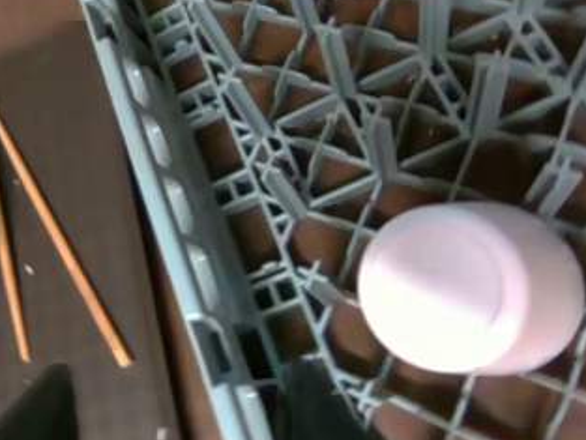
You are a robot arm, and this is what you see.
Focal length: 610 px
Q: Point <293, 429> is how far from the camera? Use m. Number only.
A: 0.081
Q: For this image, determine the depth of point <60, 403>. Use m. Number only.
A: 0.084
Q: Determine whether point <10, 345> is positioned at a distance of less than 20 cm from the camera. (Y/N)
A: N
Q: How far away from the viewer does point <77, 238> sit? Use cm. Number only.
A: 38.9
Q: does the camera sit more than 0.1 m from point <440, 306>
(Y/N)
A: Y
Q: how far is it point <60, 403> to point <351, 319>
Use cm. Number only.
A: 27.2
